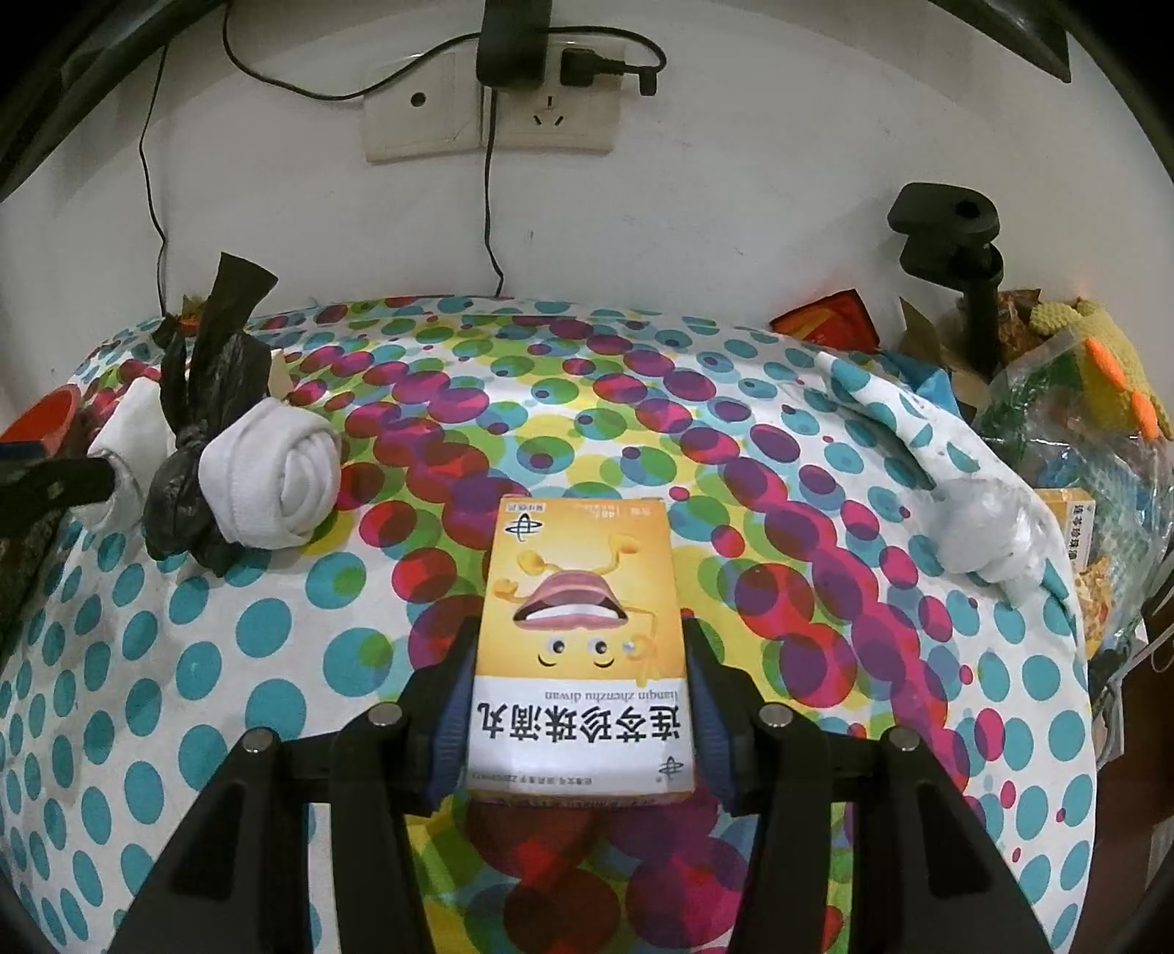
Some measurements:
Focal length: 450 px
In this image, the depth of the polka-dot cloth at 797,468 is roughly 20 cm.
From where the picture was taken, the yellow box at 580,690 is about 10 cm away.
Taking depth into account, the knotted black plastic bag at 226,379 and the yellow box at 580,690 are 18 cm apart.
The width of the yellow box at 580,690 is 5 cm.
